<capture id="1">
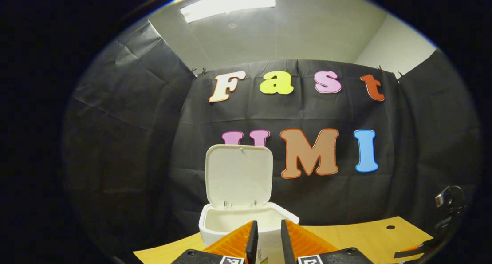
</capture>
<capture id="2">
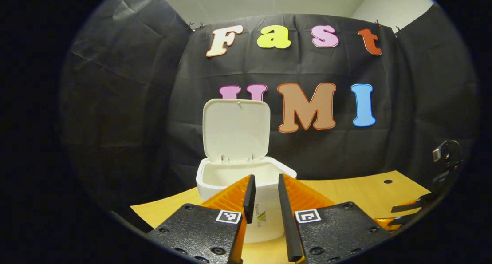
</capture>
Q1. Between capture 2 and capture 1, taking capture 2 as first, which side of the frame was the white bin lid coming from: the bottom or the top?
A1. The top.

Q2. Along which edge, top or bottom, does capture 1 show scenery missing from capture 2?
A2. Top.

